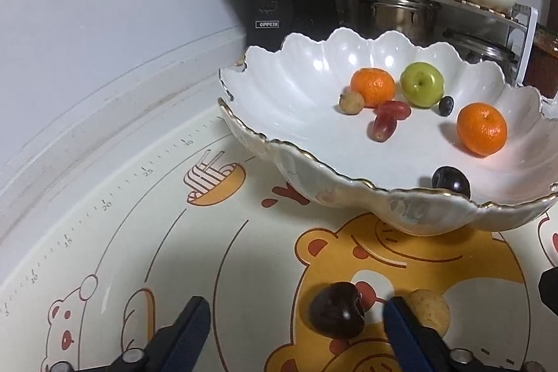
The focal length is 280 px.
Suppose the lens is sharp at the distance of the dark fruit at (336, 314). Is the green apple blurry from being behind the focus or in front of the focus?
behind the focus
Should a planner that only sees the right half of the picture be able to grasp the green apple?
yes
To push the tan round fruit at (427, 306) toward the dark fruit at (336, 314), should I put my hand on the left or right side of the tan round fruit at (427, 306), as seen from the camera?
right
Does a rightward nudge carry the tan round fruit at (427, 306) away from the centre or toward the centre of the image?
away from the centre
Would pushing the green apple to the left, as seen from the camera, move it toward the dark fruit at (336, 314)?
yes
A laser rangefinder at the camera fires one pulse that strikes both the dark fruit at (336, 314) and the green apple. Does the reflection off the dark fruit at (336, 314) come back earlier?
yes
